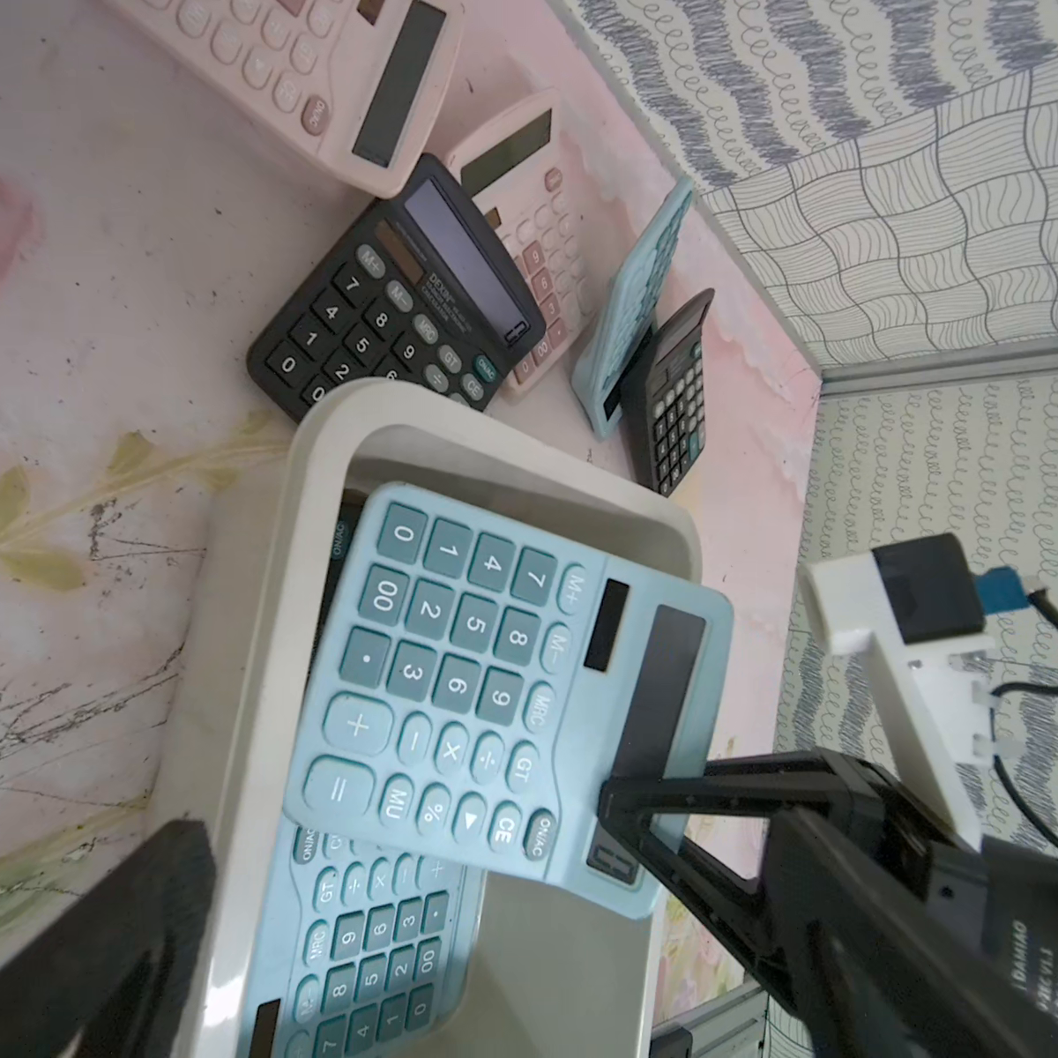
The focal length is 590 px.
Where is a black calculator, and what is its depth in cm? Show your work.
Pixel: (416, 306)
Edge pixels: (327, 255), (489, 400)
Span in the image = √((489 - 327)² + (400 - 255)²) = 217 px
Physical span ≈ 11.5 cm
Distance = focal length × physical span / span in the image = 590 × 11.5 / 217 = 31.3 cm
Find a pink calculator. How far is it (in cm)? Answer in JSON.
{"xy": [504, 163], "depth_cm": 35.3}
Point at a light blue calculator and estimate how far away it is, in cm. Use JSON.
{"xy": [522, 663], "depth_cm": 22.1}
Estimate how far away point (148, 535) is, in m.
0.26
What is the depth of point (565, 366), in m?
0.45
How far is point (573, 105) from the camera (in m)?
0.44
